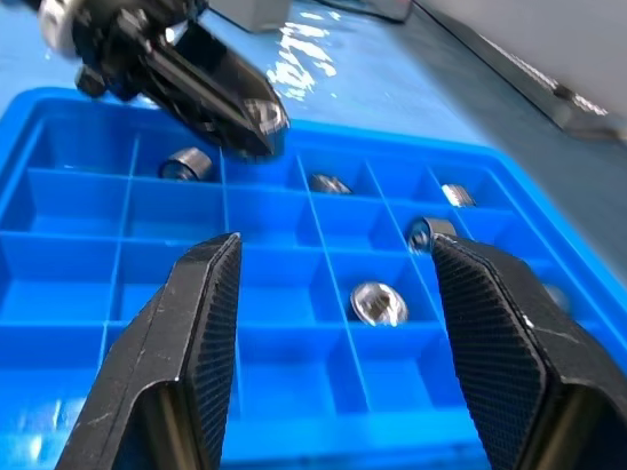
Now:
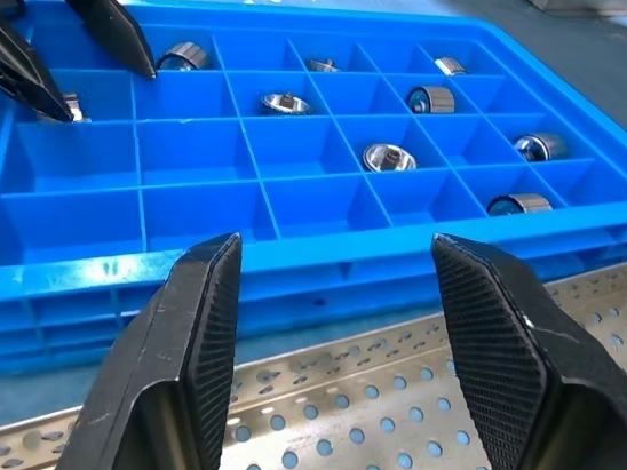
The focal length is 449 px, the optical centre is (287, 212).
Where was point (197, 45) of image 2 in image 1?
[202, 151]
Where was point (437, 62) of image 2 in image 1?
[444, 188]
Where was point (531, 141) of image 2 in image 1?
hidden
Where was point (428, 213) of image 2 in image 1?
[415, 363]
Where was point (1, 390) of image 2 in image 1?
out of view
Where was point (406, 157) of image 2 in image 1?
[398, 302]
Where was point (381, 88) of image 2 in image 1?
[382, 217]
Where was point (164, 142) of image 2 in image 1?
[147, 260]
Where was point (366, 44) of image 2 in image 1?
[374, 164]
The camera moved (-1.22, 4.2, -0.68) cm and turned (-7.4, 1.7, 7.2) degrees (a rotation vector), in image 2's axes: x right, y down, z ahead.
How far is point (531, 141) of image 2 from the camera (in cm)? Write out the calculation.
Match in image 1: hidden, so can't triangulate
Depth by eye ≈ 28.6 cm
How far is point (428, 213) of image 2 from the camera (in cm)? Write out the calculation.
Match in image 1: (415, 363)
Lens distortion: small
Corrected for the turn = (415, 363) rotated by (7.4, -1.7, -7.2) degrees = (411, 284)
Disparity in y = 284 - 213 = 71 px
Pixels from centre = 284 - 212 = 72 px
Depth = (focal length × move down - pixels from centre × move ahead) / disparity = (449 × 4.2 - 72 × (-0.68)) / 71 = (1885.8 - (-48.96)) / 71 = 1934.76 / 71 = 27.3 cm
